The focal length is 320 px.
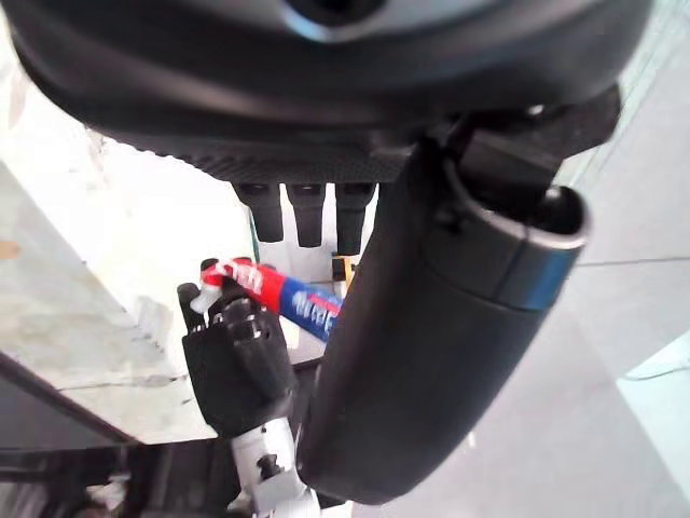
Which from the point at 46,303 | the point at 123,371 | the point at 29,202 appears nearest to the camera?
the point at 29,202

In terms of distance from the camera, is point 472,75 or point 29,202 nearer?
point 472,75

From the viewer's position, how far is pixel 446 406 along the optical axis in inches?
2.60

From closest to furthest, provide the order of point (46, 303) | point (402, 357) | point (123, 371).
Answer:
point (402, 357), point (46, 303), point (123, 371)

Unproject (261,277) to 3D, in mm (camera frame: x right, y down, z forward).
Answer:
(-61, 6, 231)

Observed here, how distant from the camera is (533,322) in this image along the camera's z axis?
56 millimetres

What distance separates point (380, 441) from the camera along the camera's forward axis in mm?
77

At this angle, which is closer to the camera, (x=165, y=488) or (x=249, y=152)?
(x=249, y=152)

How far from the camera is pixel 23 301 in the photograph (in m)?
0.261

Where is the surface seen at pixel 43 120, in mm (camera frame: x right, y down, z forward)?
(-209, -103, 220)

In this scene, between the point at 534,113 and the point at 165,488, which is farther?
the point at 165,488

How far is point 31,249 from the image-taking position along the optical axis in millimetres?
228

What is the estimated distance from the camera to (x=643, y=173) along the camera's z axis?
1.020m

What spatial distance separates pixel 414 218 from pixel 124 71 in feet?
0.152

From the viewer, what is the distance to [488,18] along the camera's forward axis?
1.43 inches

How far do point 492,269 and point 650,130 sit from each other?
1.276 m

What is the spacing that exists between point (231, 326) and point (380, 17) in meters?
0.217

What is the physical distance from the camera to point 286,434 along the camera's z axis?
0.251 metres

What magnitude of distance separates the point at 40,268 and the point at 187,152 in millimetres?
269

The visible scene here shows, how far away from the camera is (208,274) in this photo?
0.785 feet

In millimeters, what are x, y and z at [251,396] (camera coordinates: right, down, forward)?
(-69, 93, 236)

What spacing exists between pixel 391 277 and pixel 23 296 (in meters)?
0.334

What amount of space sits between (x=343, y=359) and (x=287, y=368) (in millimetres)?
185
